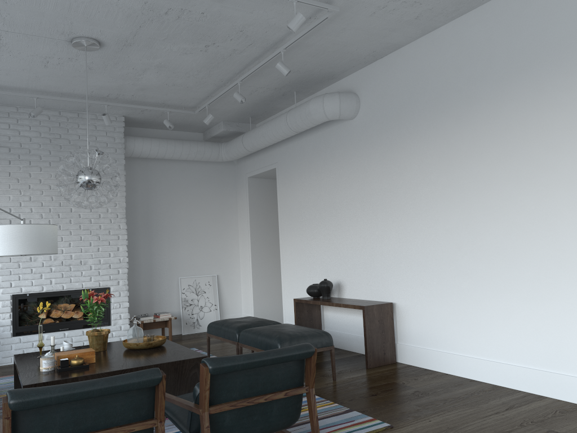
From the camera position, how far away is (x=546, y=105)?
3.80 metres

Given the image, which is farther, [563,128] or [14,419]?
[563,128]

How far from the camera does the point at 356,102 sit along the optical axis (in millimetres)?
5675

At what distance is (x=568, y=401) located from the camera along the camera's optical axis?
366 cm

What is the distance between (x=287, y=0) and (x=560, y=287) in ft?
10.1

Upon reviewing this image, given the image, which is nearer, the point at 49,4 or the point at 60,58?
the point at 49,4

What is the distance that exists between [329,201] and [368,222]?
77 centimetres

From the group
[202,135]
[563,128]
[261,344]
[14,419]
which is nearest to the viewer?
[14,419]

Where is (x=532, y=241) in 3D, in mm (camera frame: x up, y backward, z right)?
(-192, -3906, 1909)

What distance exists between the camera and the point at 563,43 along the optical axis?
12.1 ft

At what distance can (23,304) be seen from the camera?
20.4 feet

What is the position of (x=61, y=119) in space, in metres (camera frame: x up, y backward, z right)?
(1.28, -6.61, -3.00)

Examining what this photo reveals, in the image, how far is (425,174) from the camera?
4.85 meters

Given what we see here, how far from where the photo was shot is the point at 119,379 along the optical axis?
2193mm

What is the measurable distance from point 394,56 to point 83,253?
15.1 feet

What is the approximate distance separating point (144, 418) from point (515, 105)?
353cm

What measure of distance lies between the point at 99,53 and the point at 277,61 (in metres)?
1.79

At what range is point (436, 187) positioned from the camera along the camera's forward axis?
474 centimetres

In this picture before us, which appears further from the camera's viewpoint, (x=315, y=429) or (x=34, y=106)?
(x=34, y=106)

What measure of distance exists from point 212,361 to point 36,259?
481cm

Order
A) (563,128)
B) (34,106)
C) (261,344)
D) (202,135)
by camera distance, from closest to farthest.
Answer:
1. (563,128)
2. (261,344)
3. (34,106)
4. (202,135)

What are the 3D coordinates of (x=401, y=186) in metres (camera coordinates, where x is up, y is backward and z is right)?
(0.30, -5.14, 1.16)

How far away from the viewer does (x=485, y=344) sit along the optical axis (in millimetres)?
4280
